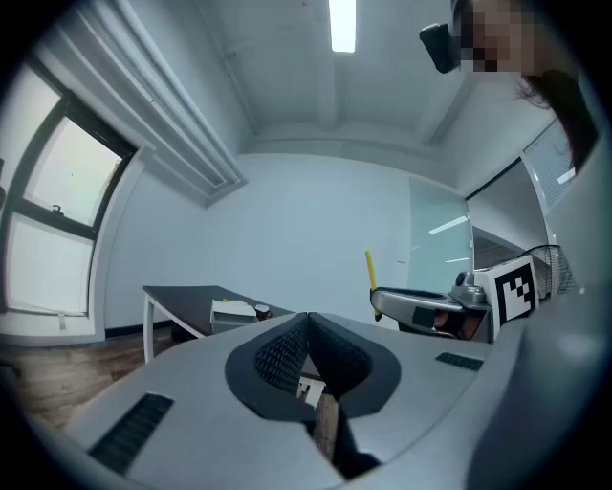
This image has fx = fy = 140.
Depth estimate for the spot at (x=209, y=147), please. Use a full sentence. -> The spot at (x=209, y=147) has a depth from the camera of 1213 mm.
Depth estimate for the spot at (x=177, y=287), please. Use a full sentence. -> The spot at (x=177, y=287) has a depth from the camera of 909 mm.
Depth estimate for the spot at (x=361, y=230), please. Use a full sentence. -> The spot at (x=361, y=230) has a depth from the camera of 1484 mm.
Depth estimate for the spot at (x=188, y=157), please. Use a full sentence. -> The spot at (x=188, y=157) has a depth from the camera of 1295 mm.
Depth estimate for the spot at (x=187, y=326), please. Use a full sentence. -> The spot at (x=187, y=326) has a depth from the camera of 568 mm.
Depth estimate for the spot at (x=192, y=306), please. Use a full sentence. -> The spot at (x=192, y=306) has a depth from the camera of 749 mm.
